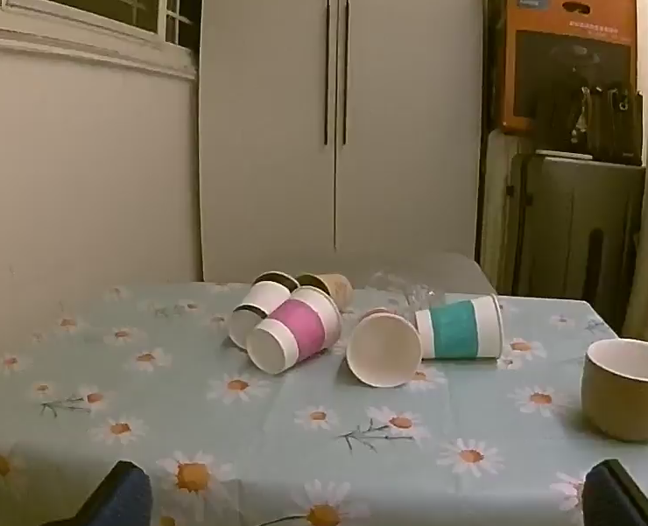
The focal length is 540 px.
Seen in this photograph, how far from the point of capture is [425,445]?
0.421 metres

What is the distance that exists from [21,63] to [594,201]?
141.0cm

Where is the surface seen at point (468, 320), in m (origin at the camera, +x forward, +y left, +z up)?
(0.562, -0.156, -0.061)

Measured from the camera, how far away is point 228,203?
1.978m

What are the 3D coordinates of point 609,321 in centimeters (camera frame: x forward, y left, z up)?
(132.7, -78.4, -14.8)

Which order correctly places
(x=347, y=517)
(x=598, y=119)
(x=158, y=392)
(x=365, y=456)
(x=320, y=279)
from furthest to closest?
(x=598, y=119), (x=320, y=279), (x=158, y=392), (x=365, y=456), (x=347, y=517)

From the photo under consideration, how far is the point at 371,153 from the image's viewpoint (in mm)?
1857

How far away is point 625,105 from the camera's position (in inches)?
50.48

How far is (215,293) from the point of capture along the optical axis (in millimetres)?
849

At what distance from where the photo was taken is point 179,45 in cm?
180.0

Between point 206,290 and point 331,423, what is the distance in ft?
1.502

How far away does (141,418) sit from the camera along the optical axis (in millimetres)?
463

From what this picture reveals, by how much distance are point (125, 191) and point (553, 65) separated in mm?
1306

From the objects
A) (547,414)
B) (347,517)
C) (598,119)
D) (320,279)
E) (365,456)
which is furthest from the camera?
(598,119)

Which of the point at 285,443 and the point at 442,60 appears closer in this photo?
the point at 285,443

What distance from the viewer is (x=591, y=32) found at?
1.366 m

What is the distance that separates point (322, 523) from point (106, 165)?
4.159ft

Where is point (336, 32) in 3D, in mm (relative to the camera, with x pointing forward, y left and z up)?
(1777, -34, 814)

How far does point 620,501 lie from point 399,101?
72.14 inches

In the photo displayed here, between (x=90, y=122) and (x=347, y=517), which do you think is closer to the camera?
(x=347, y=517)

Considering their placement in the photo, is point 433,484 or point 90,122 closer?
point 433,484

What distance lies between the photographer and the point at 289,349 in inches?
21.54

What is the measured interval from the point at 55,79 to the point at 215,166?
2.904 feet
